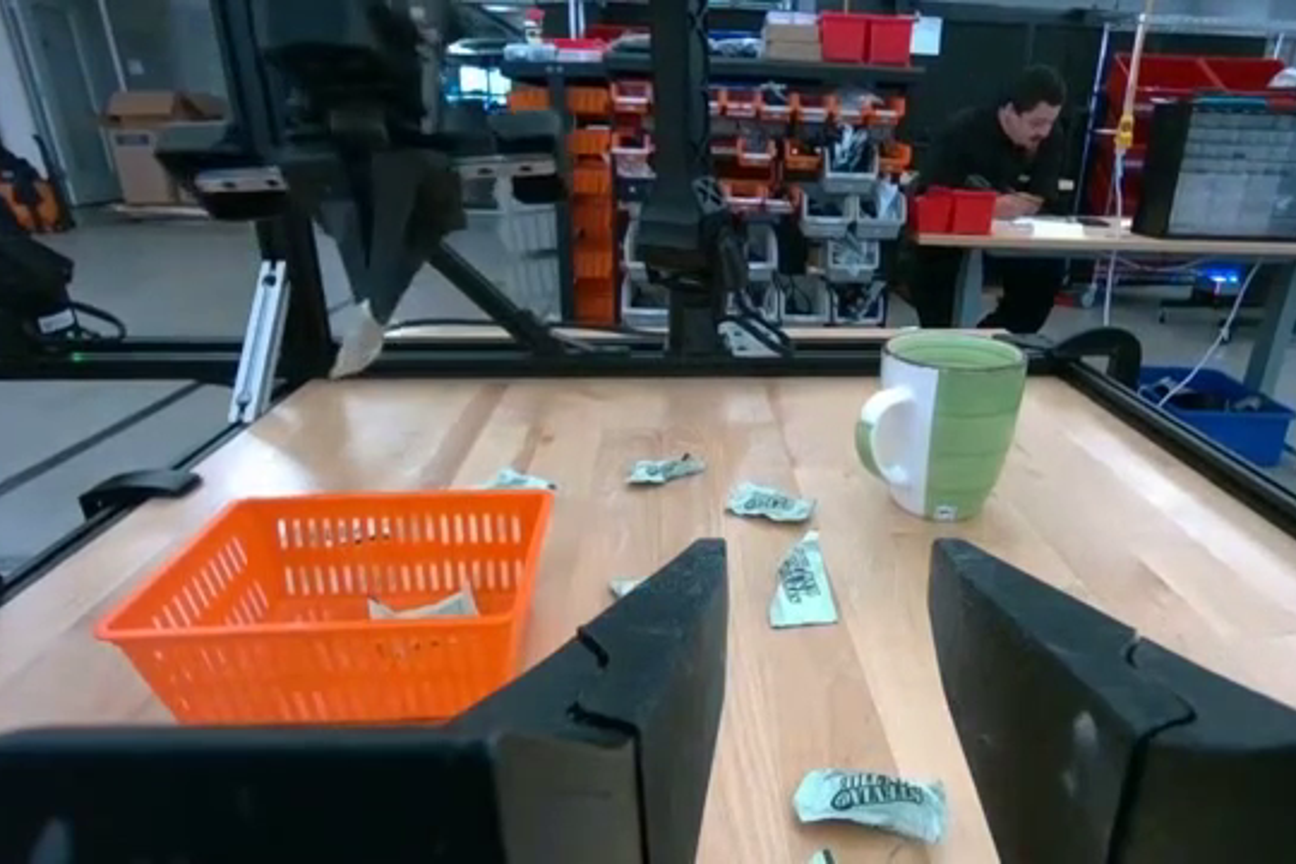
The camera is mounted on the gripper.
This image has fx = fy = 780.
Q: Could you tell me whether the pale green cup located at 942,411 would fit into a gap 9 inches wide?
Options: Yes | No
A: Yes
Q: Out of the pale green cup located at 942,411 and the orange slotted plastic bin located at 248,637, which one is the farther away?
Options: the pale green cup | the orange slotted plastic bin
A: the pale green cup
